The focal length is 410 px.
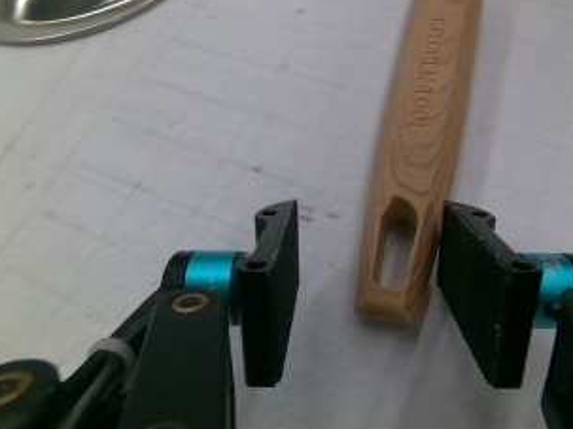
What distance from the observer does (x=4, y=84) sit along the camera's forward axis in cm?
17.4

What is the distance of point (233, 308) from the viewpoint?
7.8 cm

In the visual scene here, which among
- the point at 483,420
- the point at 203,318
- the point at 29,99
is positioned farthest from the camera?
the point at 29,99

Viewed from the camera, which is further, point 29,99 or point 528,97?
point 29,99

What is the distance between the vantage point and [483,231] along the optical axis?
7.6 cm

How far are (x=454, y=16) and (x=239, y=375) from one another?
0.122 m

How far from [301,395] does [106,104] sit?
12.4 centimetres

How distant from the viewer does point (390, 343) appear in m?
0.105

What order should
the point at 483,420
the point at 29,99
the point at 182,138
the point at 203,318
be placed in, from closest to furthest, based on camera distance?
the point at 203,318 → the point at 483,420 → the point at 182,138 → the point at 29,99

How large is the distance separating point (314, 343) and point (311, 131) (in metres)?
0.067

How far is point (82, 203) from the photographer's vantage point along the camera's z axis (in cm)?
14.3

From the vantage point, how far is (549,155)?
0.377 feet

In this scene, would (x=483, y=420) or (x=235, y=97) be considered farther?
(x=235, y=97)

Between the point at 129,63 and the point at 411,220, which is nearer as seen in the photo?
the point at 411,220

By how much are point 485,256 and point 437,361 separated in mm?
43

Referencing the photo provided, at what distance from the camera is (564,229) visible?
10.6cm

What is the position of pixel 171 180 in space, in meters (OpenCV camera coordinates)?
(-0.037, -0.011, 0.139)

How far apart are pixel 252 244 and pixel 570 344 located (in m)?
0.085

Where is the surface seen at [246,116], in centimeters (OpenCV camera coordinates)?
(-1.3, -3.4, 14.4)

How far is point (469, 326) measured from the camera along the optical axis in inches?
3.04

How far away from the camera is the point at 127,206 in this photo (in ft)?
0.456

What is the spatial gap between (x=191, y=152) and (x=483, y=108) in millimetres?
97

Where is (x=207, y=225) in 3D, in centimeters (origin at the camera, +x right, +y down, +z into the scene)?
(-2.4, 0.3, 13.0)
